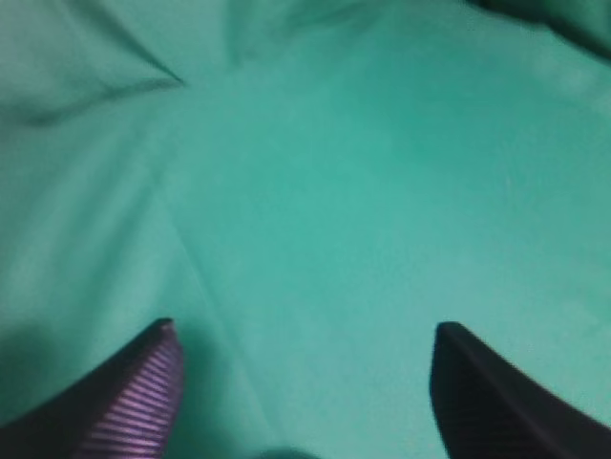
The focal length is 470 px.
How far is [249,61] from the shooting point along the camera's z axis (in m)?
0.363

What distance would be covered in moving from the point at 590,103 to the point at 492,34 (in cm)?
10.0

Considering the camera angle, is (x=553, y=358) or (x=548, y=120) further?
(x=548, y=120)

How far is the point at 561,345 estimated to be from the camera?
0.240m

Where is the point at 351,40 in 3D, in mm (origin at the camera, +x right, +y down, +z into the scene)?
(36, -141, 387)

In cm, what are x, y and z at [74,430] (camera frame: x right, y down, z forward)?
(-3.4, 3.2, 7.0)

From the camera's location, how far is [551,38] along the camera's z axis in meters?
0.398

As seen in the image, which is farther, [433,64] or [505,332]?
[433,64]

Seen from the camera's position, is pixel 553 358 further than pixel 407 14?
No

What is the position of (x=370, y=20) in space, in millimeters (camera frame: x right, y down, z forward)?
(54, -164, 403)

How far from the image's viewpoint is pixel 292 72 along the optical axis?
1.195ft

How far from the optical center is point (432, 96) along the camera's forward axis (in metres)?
0.357

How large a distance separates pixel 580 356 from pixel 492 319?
4.4 cm

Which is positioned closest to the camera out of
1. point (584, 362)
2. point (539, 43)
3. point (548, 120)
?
point (584, 362)

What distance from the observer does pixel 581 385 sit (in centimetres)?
23.1

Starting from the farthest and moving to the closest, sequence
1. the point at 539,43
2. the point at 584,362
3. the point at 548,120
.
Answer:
the point at 539,43 > the point at 548,120 > the point at 584,362

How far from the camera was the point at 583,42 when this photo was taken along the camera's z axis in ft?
1.264

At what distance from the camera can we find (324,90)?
35.5 centimetres

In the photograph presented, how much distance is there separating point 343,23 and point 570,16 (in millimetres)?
184

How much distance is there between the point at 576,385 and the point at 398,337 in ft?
0.287

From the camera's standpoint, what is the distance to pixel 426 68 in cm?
37.3

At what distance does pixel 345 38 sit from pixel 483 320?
250mm

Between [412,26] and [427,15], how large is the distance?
0.022 meters
